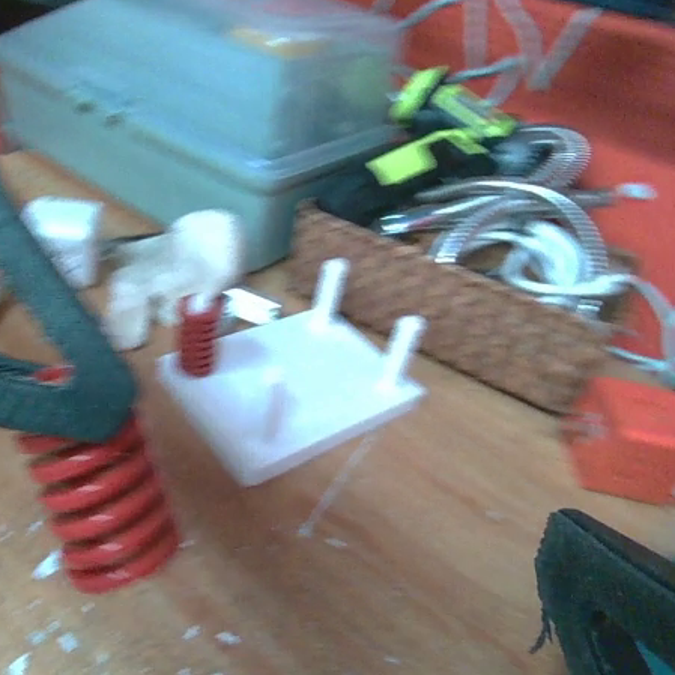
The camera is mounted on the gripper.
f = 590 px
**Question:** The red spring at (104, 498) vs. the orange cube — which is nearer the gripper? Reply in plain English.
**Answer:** The fingertips lie closer to one of the red spring at (104, 498) and the orange cube: the red spring.

